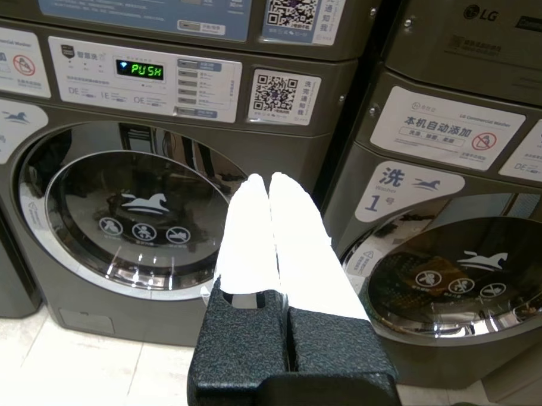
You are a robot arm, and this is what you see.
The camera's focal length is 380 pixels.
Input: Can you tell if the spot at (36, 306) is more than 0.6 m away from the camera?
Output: Yes
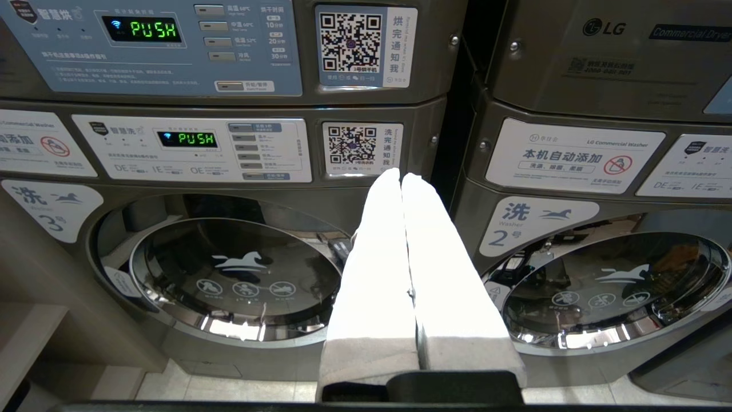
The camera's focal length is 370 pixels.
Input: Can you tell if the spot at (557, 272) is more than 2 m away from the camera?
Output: No
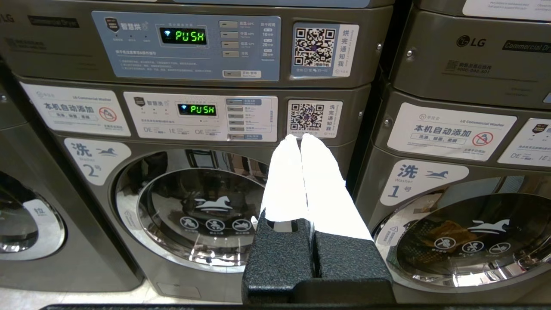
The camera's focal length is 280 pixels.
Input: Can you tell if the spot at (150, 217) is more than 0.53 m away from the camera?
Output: Yes
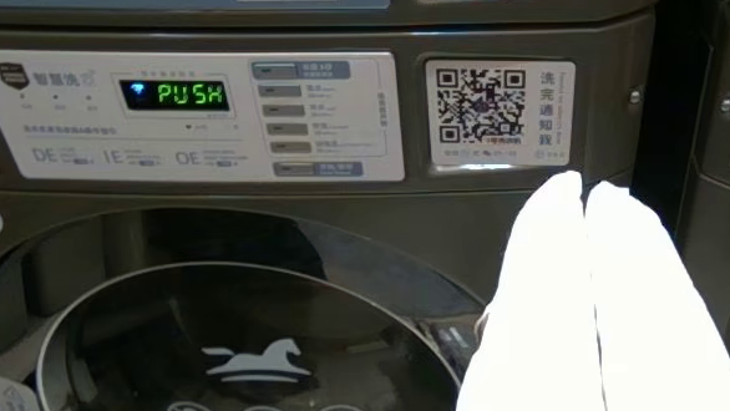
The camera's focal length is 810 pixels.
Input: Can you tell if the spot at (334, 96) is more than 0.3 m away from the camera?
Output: Yes
